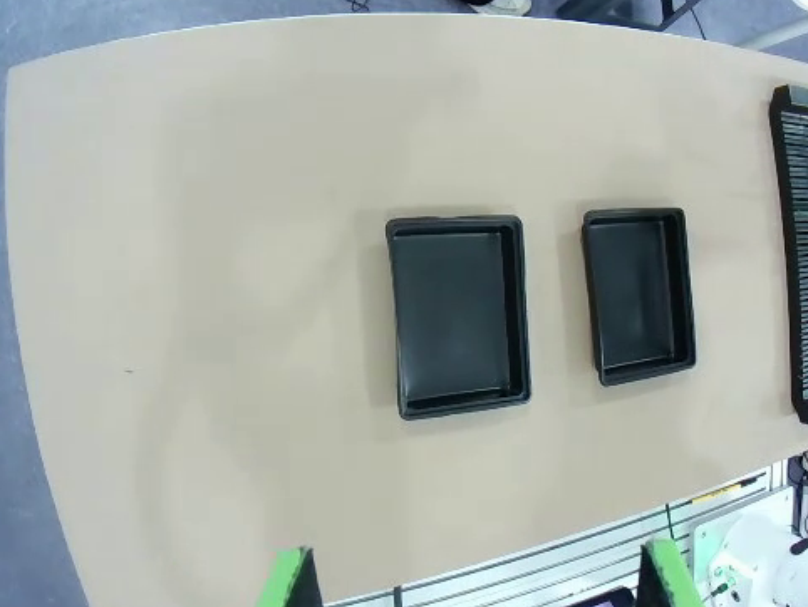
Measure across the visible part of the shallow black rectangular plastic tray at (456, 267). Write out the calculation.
Physical size ≈ 18.8 cm
Opposite edges: (453, 218), (466, 409)
Size in the image = √((466 − 453)² + (409 − 218)²) = 191 px
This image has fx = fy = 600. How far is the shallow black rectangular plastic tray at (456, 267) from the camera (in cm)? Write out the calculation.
Depth = focal length × physical size / size in the image = 600 × 18.8 / 191 = 59.1 cm
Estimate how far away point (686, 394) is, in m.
0.73
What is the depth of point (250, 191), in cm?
52.1
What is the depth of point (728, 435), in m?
0.76
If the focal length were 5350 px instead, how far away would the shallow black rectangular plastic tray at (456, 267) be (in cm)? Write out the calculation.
Depth = focal length × physical size / size in the image = 5350 × 18.8 / 191 = 526.6 cm
